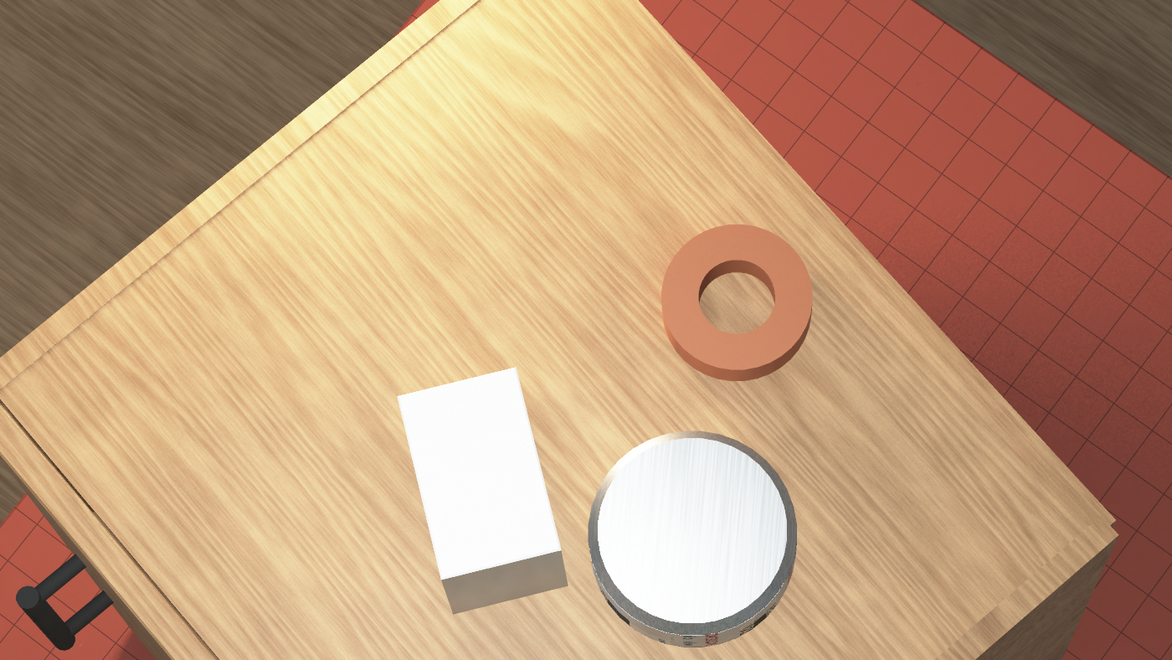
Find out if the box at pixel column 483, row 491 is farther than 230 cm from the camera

No.

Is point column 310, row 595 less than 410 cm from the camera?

Yes.

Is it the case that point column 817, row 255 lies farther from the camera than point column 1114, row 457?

No.

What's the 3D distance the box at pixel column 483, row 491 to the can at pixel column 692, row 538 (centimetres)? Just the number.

9

